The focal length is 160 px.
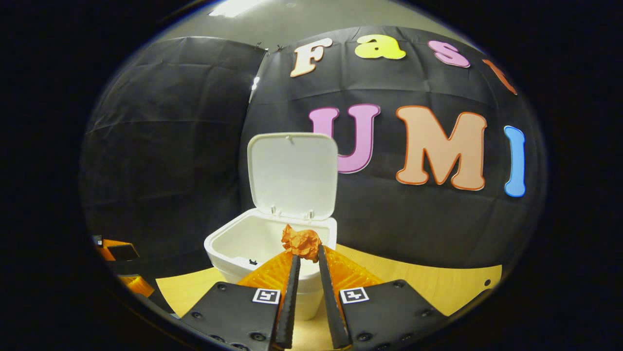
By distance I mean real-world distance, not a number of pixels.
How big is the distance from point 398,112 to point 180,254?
53.03 inches

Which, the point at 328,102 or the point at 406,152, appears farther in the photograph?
the point at 328,102

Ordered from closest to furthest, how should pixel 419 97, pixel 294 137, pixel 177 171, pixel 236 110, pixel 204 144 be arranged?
1. pixel 294 137
2. pixel 419 97
3. pixel 177 171
4. pixel 204 144
5. pixel 236 110

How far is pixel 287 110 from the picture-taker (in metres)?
0.735

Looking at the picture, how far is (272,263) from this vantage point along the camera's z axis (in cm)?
12.1

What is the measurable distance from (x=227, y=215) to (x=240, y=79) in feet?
3.525

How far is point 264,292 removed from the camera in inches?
2.86

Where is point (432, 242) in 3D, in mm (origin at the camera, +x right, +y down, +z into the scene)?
(455, 209, 417)

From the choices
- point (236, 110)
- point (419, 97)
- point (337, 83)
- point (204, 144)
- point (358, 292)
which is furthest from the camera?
point (236, 110)

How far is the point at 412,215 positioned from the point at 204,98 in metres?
1.231

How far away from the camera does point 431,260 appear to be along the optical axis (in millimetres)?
415

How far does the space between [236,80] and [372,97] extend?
91.5 centimetres

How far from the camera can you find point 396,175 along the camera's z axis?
0.487m

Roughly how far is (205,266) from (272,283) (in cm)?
109.7

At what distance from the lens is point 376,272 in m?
0.436

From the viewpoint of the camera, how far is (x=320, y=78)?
592 mm

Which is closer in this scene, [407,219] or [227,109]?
[407,219]

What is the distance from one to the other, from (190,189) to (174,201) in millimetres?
124

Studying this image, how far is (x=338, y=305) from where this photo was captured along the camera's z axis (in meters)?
0.066

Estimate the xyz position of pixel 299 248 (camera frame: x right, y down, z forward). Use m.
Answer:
(-0.008, 0.062, 0.144)

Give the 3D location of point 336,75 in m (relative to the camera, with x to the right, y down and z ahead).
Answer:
(0.134, -0.598, 0.546)

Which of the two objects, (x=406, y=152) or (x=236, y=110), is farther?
(x=236, y=110)

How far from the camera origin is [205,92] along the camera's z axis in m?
0.633
